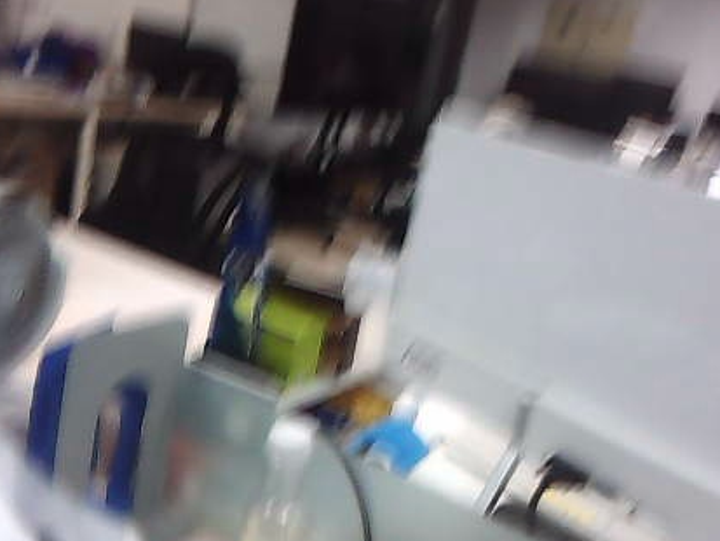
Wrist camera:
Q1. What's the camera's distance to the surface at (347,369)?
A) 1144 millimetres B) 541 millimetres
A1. A

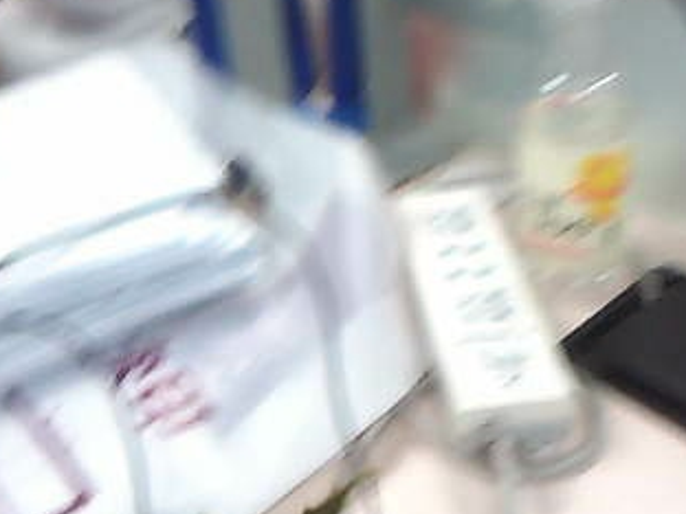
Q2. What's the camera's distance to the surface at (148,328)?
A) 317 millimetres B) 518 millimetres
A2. B

